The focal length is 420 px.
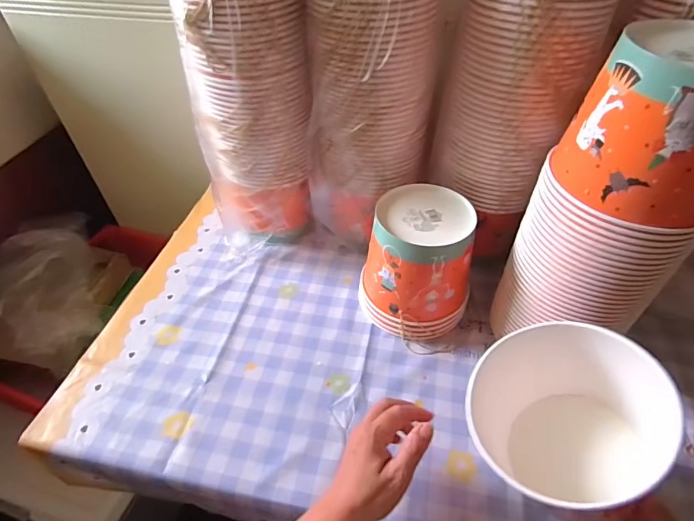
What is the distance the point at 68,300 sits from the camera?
0.895 metres

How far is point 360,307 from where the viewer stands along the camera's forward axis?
2.194 ft

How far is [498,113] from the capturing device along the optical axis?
1.710 ft

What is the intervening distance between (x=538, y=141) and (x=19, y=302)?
0.951 m

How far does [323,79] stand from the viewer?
0.550 m

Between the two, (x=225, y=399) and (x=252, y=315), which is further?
(x=252, y=315)

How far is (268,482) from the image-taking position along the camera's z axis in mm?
486

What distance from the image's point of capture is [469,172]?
598 mm

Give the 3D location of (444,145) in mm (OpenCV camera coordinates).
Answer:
(141, -165, 606)

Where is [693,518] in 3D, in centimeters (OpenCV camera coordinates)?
(37.0, 27.5, 45.0)

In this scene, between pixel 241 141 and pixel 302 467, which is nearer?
pixel 302 467

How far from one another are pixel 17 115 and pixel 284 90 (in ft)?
2.890

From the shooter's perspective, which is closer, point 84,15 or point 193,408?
point 193,408

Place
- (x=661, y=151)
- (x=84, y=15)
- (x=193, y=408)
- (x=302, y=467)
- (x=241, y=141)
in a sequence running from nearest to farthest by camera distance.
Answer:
(x=661, y=151) → (x=302, y=467) → (x=193, y=408) → (x=241, y=141) → (x=84, y=15)

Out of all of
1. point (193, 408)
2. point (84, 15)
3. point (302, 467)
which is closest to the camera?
point (302, 467)

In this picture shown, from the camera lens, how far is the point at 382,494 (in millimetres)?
382

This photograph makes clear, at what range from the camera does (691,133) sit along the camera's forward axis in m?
0.335

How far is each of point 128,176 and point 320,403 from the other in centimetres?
93.0

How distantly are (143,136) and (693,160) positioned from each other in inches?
47.57

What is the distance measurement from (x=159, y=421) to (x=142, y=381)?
72 millimetres

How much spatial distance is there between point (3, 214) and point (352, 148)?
32.58 inches

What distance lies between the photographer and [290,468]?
49.5 cm

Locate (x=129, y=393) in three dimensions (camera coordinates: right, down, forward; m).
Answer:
(-0.293, 0.179, 0.568)
